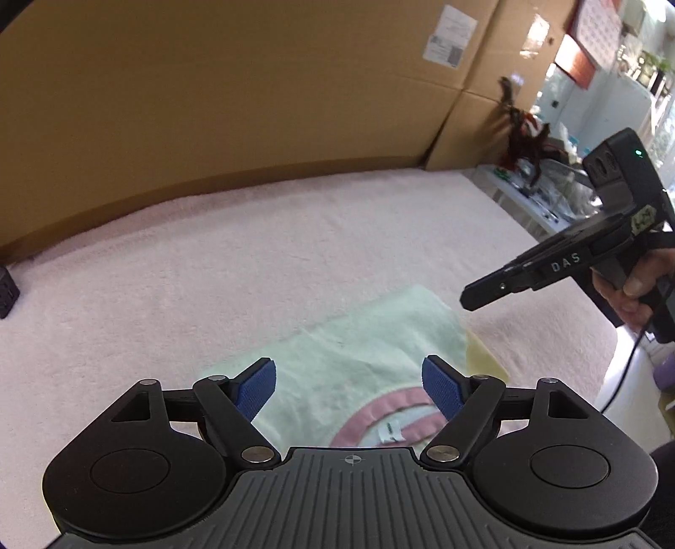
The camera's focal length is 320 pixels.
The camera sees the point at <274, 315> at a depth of 27.9 centimeters.
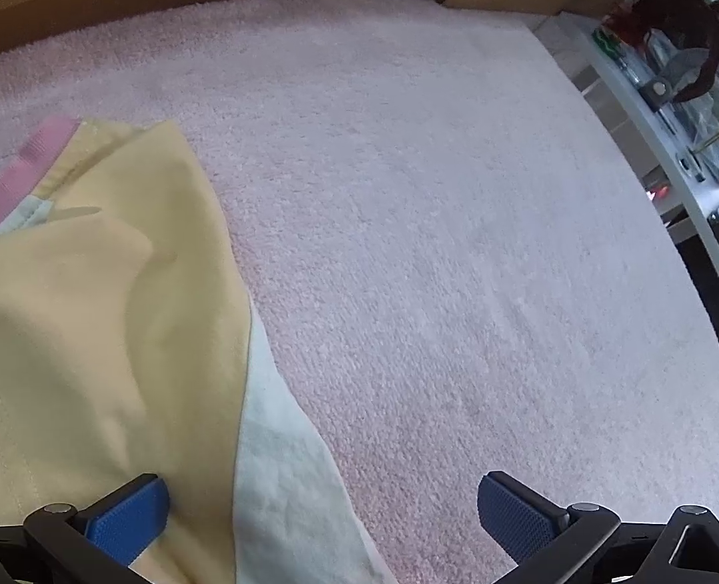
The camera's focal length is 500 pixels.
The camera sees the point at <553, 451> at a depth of 21.1 centimeters.
